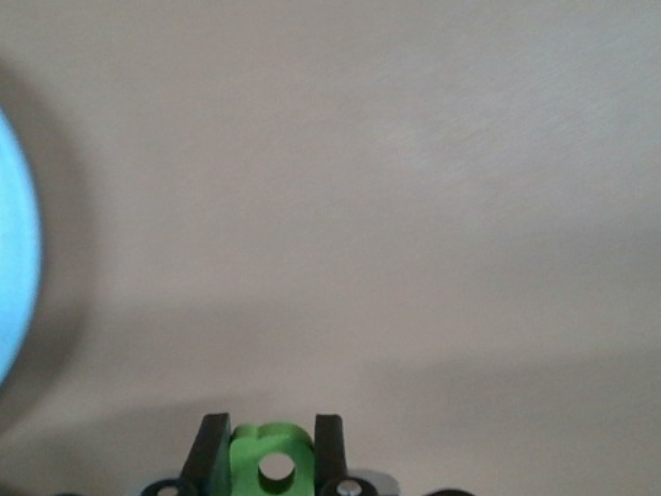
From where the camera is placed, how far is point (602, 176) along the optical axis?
256mm

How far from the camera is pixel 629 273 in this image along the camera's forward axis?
25.9 centimetres

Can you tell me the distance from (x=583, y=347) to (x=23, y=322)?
0.800 feet

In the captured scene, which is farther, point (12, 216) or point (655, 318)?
point (655, 318)

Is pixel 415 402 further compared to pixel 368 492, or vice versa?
pixel 415 402

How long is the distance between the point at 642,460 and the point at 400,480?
0.367ft

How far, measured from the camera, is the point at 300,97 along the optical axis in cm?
24.8

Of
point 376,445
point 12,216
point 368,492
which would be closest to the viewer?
point 368,492

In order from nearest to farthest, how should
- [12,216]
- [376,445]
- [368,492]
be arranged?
[368,492]
[12,216]
[376,445]

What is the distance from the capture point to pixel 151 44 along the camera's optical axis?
0.243m

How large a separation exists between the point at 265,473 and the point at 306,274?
3.81 inches

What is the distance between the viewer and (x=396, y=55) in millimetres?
249

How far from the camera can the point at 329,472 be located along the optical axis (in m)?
0.126

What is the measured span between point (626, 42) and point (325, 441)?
0.226 m

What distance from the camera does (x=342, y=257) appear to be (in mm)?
252

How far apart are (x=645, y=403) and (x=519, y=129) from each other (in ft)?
0.453

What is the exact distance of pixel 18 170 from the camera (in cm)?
22.6

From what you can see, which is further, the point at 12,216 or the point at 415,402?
the point at 415,402

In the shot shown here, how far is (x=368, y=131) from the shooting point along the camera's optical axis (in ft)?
0.820

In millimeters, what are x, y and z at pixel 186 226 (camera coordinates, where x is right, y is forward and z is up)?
(-64, 248, 9)

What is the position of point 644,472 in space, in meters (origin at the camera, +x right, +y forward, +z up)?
(0.144, 0.263, -0.103)

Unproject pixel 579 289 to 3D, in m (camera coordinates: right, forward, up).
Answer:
(0.112, 0.258, -0.019)

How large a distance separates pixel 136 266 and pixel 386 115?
0.130 m
